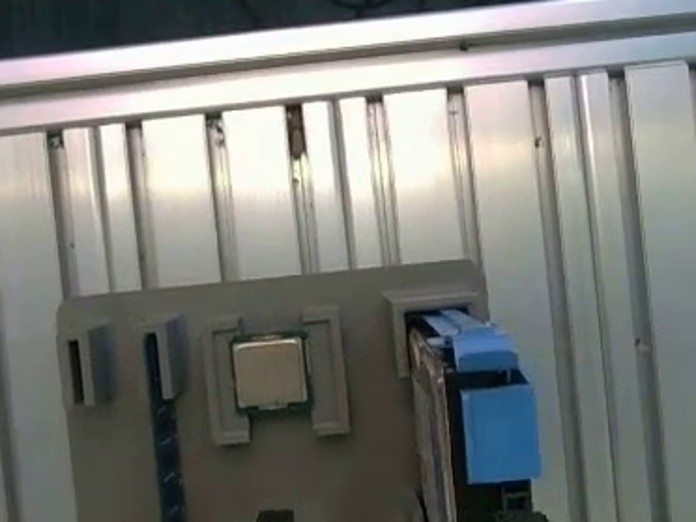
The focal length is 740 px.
Camera-to-surface at (610, 219) range? Answer in a sentence.
Answer: The camera is 36.5cm from the surface at (610, 219).
I need the actual distance from the grey holder at (109, 470) to the surface at (277, 19), not the on-screen one. Tell me briefly.
Answer: Around 97.2cm, point to point.
Tell me the distance from the viewpoint to the grey holder at (109, 470). Tell me briefly.
Answer: 36.0cm.
Which is the far one, the surface at (453, 494) or the surface at (161, 135)? Answer in a sentence.
Answer: The more distant is the surface at (161, 135).
